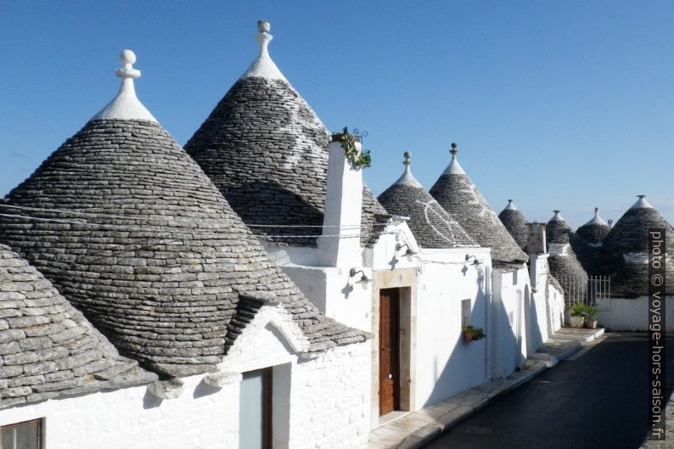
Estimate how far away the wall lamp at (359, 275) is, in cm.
979.7
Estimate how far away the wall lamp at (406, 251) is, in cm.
1126.6
